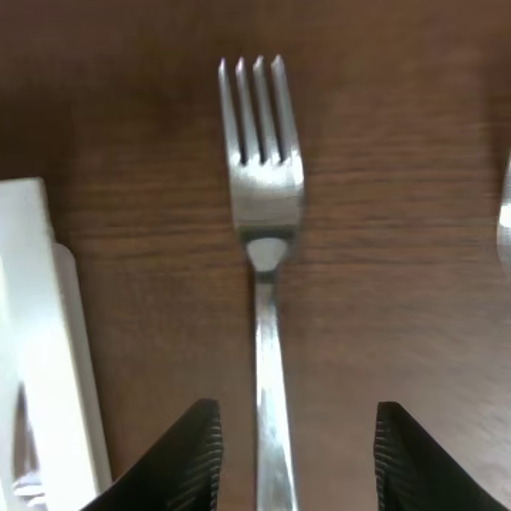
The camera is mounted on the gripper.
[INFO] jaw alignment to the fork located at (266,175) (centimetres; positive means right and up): -1, +3
